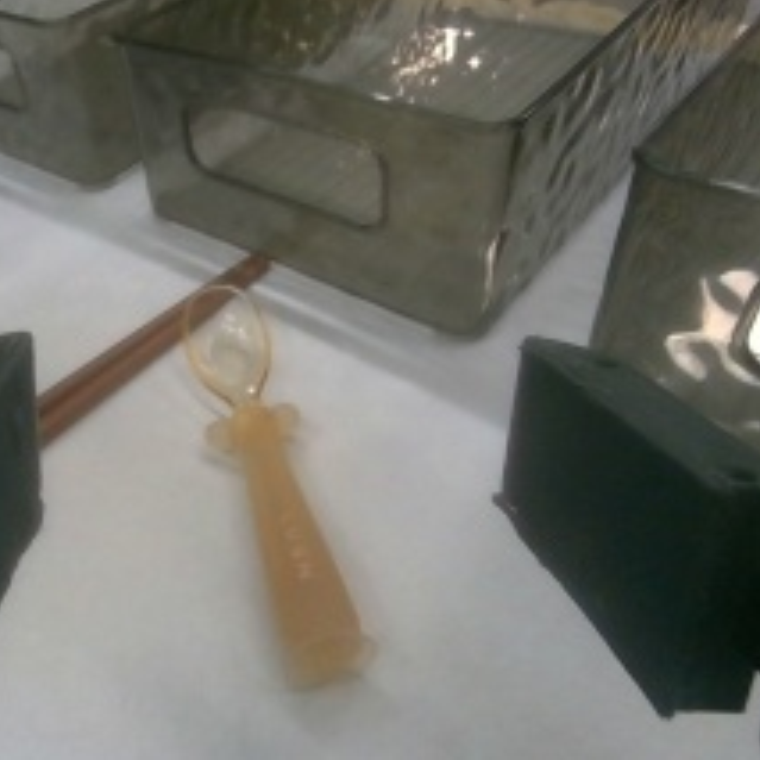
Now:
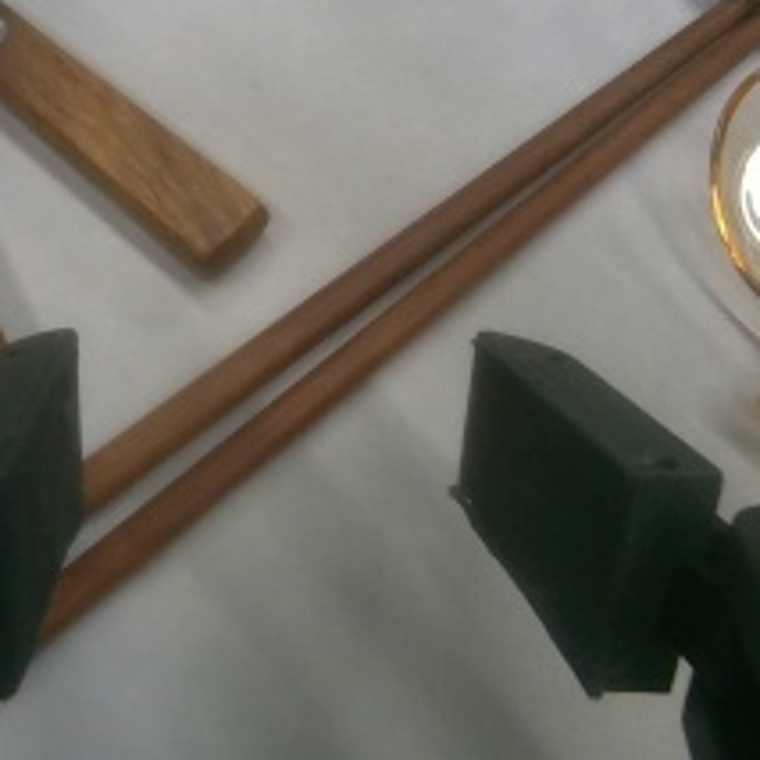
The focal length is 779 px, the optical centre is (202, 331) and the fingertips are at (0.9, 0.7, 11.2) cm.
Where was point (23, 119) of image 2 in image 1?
out of view
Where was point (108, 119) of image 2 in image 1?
out of view
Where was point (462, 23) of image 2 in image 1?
[89, 309]
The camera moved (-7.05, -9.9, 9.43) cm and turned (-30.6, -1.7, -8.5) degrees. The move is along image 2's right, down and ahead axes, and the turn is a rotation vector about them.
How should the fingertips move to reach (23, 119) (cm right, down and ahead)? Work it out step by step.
Match in image 1: out of view, so can't triangulate
Depth ~ 13.9 cm
Right of the camera = (x - centre x) * depth / focal length = (23 - 202) * 13.9 / 779 = -3.2 cm
Down from the camera = (y - centre y) * depth / focal length = (119 - 331) * 13.9 / 779 = -3.8 cm
From the fingertips = (right, down, depth) - fingertips = (-3.2, -3.8, 13.9) - (0.9, 0.7, 11.2) = (-4.1, -4.5, 2.7) cm
Would closing now pinch that exact spot? no
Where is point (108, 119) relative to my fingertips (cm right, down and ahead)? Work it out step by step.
Match in image 1: out of view, so can't triangulate
Depth ~ 13.3 cm
Right of the camera = (x - centre x) * depth / focal length = (108 - 202) * 13.3 / 779 = -1.6 cm
Down from the camera = (y - centre y) * depth / focal length = (119 - 331) * 13.3 / 779 = -3.6 cm
From the fingertips = (right, down, depth) - fingertips = (-1.6, -3.6, 13.3) - (0.9, 0.7, 11.2) = (-2.5, -4.3, 2.1) cm
Would closing now pinch that exact spot? no
